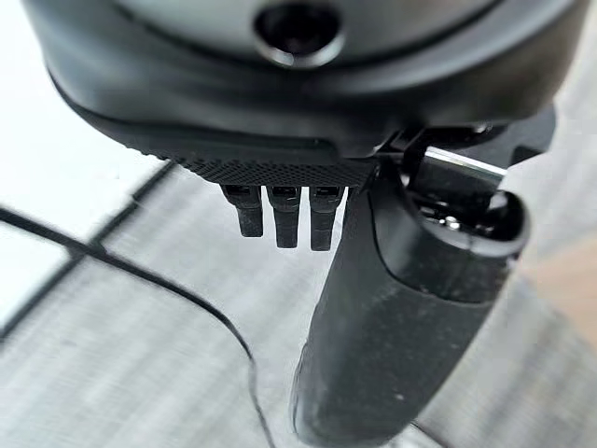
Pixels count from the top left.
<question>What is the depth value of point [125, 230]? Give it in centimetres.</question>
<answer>67.5 cm</answer>
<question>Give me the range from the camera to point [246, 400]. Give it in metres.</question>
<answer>0.558 m</answer>
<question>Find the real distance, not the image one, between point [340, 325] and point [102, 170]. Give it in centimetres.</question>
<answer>77.2 cm</answer>
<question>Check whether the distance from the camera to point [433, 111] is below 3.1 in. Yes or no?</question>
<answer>Yes</answer>
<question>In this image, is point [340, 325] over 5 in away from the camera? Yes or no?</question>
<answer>No</answer>
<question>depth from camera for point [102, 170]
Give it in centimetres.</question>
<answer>64.4 cm</answer>
